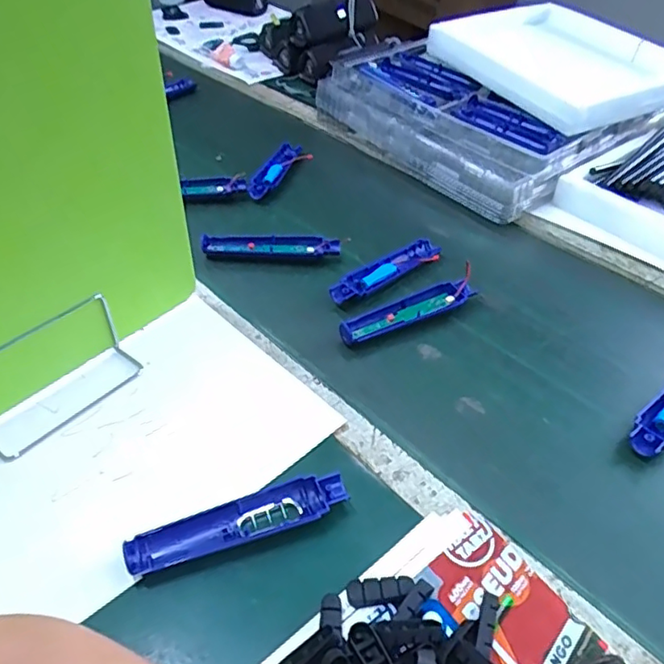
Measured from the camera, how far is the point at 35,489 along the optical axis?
0.483 meters

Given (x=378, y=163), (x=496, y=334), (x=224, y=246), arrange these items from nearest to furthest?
(x=496, y=334), (x=224, y=246), (x=378, y=163)

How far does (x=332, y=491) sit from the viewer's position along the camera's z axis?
473mm

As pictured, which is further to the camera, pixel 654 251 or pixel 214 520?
pixel 654 251

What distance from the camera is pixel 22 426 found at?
0.532 m

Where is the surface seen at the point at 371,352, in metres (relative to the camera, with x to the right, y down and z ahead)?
(0.042, 0.022, 0.632)

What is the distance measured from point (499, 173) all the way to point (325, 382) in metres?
0.462

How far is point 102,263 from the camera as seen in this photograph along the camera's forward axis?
57.8cm

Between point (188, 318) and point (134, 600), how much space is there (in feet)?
0.983

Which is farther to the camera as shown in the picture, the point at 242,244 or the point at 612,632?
the point at 242,244

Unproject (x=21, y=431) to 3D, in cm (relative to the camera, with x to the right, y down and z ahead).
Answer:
(-28.2, 9.0, 52.8)

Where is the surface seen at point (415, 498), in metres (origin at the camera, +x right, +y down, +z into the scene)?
(0.071, 0.141, 0.493)

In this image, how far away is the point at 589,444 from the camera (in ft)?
1.779

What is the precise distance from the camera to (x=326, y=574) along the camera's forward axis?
43.6 centimetres

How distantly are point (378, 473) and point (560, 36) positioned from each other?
1027 mm

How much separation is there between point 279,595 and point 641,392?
41.3 centimetres

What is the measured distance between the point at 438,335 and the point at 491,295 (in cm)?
10.2

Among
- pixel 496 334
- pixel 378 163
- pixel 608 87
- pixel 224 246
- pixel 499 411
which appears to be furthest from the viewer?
pixel 608 87

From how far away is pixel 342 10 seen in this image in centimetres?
113.3

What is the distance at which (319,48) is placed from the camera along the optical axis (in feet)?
3.803

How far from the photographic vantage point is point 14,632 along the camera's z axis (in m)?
0.300

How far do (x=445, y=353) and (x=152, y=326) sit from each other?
1.046ft
